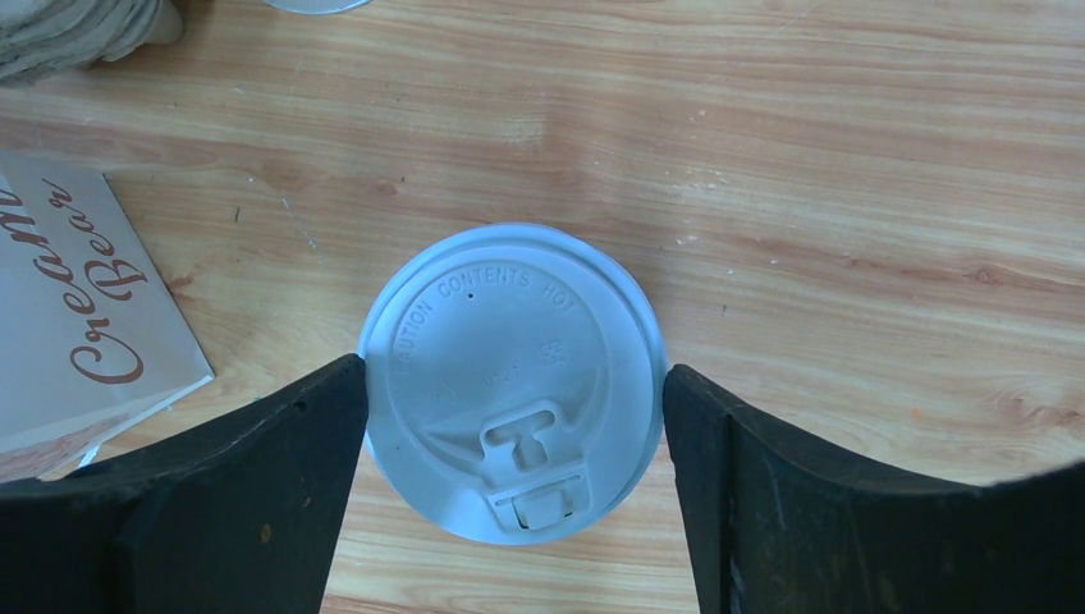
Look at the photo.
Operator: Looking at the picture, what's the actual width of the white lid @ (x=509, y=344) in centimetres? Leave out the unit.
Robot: 7.6
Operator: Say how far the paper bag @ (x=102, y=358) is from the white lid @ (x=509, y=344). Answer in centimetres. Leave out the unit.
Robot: 16.6
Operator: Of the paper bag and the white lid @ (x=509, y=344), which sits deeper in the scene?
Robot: paper bag
